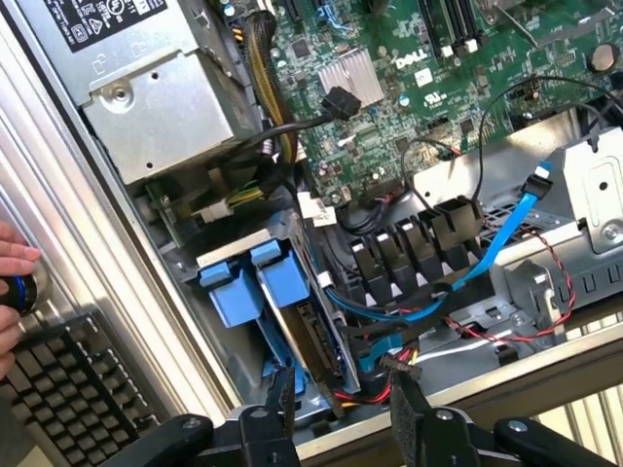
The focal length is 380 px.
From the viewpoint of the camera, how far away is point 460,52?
303mm

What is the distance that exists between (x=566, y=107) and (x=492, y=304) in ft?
0.620

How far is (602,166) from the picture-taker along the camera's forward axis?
265 mm

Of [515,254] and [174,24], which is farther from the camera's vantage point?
[515,254]

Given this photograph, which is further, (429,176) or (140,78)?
(429,176)

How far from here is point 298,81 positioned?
32.0cm

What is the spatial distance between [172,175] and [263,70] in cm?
8.8

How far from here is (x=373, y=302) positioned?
28.6 centimetres

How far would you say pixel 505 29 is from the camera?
1.035ft

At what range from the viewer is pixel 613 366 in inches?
8.86

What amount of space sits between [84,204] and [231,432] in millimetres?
345

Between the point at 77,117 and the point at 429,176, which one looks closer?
the point at 77,117

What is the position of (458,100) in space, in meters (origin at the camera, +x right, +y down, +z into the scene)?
(0.127, -0.119, 0.329)

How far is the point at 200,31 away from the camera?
0.197 metres

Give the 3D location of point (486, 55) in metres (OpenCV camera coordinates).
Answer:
(0.148, -0.154, 0.320)

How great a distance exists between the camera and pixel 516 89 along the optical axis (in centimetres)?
32.6

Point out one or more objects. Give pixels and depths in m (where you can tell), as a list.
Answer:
- black keyboard (58, 389): 0.374 m
- blue cable (505, 233)

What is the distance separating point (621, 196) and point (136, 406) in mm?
462
